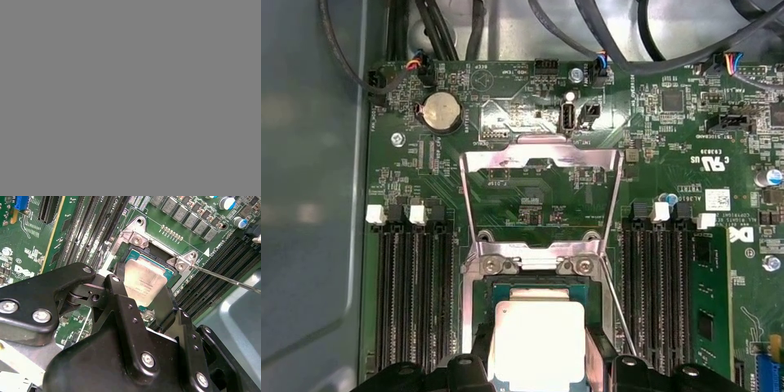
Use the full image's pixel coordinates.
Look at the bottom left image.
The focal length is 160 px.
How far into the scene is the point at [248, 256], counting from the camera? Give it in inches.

about 5.6 in

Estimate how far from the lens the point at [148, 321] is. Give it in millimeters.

about 192 mm

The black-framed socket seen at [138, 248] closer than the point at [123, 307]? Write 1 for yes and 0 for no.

0

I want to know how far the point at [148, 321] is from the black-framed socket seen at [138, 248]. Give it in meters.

about 0.090 m

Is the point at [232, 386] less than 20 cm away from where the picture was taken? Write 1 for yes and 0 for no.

1

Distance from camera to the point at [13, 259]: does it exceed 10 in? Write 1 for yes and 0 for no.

0

